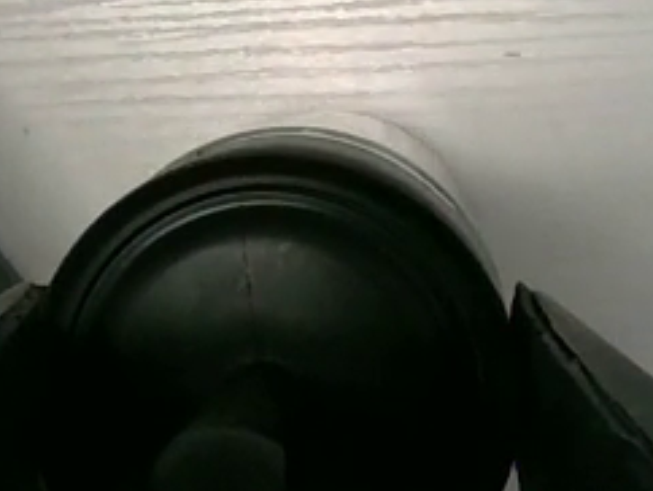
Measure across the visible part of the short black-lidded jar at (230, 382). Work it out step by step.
Actual span ≈ 5.7 cm
Edges: (47, 400), (506, 357)
Span in the image = √((506 − 47)² + (400 − 357)²) = 461 px
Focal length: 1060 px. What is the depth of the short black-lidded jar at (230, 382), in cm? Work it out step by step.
Distance = focal length × actual span ÷ span in the image = 1060 × 5.7 ÷ 461 = 13.1 cm
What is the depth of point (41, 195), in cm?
25.2
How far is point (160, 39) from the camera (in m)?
0.25
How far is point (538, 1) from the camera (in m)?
0.24
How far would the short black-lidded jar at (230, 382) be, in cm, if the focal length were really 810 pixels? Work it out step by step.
Distance = focal length × actual span ÷ span in the image = 810 × 5.7 ÷ 461 = 10.0 cm
